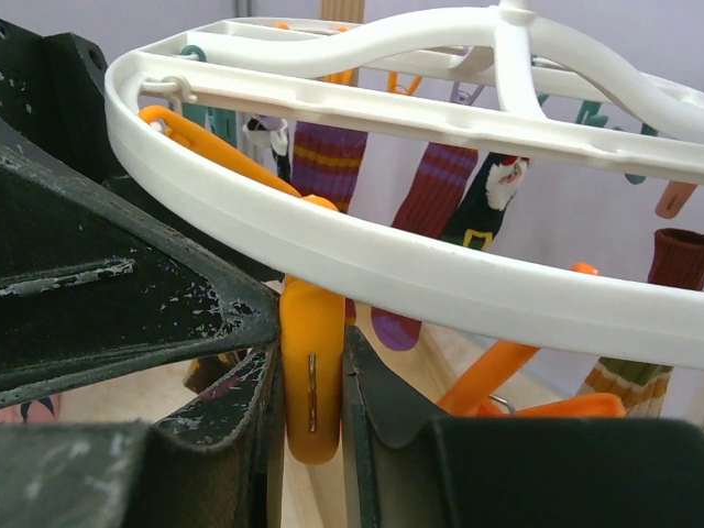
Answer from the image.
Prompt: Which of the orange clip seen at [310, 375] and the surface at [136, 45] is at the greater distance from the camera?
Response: the surface at [136, 45]

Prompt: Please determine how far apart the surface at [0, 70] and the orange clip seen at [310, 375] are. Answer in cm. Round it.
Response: around 13 centimeters

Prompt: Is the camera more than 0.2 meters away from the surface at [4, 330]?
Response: no

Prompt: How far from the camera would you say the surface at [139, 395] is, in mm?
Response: around 612 millimeters

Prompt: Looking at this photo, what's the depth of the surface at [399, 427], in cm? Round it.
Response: around 7 centimeters

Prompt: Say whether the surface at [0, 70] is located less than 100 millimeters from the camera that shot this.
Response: no

